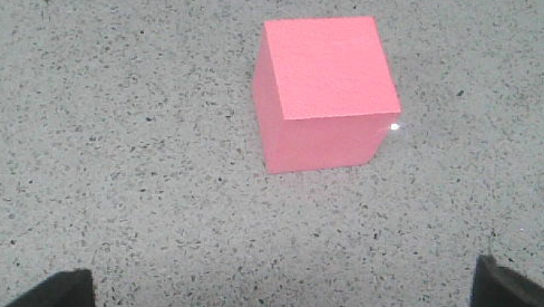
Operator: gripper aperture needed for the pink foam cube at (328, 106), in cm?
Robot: ~7.7 cm
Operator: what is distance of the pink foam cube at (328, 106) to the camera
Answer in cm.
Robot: ~26.0 cm
